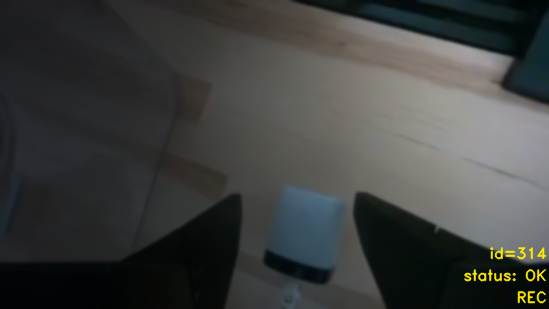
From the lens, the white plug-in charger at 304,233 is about 11.1cm away.
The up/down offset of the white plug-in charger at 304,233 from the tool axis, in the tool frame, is 1.2cm down.
